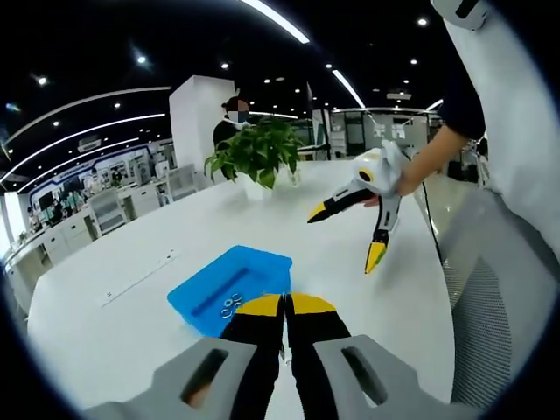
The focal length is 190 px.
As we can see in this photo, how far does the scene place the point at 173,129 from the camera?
305.8 cm

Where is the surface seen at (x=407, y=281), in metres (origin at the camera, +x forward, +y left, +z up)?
(0.242, -0.207, -0.119)

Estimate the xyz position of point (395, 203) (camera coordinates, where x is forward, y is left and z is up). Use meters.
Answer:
(0.264, -0.182, 0.011)

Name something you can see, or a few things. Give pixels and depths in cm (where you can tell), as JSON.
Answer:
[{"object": "grey mesh chair", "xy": [490, 306]}, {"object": "potted plant", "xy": [255, 153], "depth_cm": 61.6}]

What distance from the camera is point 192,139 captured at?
2.867 meters

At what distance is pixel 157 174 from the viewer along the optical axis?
2.859 meters

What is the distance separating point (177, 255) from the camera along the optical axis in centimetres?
40.6

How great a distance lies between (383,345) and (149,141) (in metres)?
6.649

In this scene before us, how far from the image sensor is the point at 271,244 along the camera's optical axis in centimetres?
42.4

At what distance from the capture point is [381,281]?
0.260 meters

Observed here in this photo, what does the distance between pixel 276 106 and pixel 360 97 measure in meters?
2.609

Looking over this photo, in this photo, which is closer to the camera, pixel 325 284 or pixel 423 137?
pixel 325 284

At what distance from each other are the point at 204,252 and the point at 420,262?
47.7 centimetres

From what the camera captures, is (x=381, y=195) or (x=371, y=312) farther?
(x=381, y=195)

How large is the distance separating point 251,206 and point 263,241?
0.284 meters

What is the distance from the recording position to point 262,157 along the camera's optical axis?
2.053 feet

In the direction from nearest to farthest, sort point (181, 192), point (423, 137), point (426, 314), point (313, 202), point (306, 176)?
point (426, 314), point (313, 202), point (306, 176), point (181, 192), point (423, 137)

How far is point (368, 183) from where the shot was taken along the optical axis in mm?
273
